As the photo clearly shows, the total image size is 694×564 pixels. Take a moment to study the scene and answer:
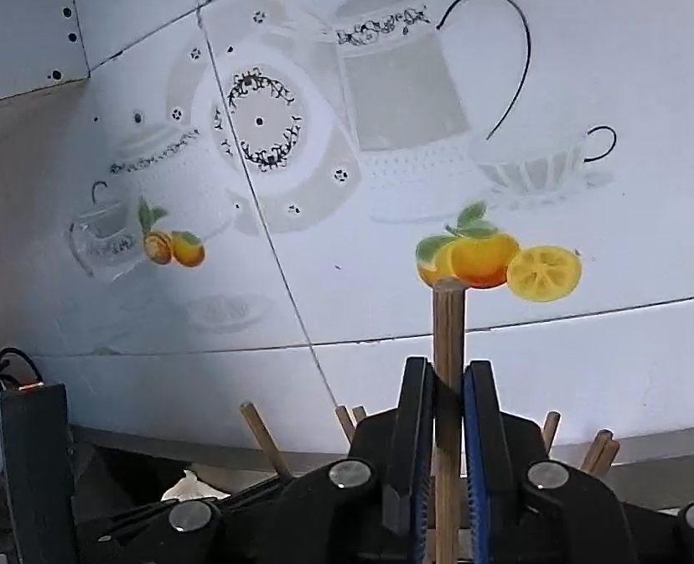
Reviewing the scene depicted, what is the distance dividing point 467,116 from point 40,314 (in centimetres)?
52.0

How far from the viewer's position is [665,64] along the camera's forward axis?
21.1 cm

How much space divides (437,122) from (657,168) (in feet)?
0.414

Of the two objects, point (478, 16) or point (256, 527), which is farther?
point (478, 16)

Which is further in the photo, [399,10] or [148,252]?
[148,252]

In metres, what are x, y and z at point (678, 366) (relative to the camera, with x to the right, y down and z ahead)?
(0.212, 0.061, 0.282)

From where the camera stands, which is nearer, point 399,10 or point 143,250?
point 399,10

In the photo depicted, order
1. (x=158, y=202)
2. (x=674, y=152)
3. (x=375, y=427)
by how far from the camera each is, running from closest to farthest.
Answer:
(x=375, y=427), (x=674, y=152), (x=158, y=202)

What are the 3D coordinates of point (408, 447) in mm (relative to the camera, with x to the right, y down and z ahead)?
(10, 30, 90)

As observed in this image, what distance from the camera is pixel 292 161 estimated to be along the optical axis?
318 millimetres

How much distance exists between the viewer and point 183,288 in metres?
0.407

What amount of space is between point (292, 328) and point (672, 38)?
1.029 ft

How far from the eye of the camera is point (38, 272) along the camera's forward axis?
493 millimetres

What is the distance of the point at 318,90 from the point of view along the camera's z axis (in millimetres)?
290

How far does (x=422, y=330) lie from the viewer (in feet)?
1.116

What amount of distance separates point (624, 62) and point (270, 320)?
296mm

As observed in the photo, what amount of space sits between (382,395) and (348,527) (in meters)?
0.308

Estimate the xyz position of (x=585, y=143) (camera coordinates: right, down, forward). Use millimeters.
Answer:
(126, -74, 247)

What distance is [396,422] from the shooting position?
9.8 centimetres

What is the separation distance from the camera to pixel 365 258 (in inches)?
13.00

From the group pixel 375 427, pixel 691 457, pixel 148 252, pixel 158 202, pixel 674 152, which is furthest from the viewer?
pixel 148 252

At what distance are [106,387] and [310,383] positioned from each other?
0.282 m

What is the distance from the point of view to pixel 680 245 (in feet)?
0.819
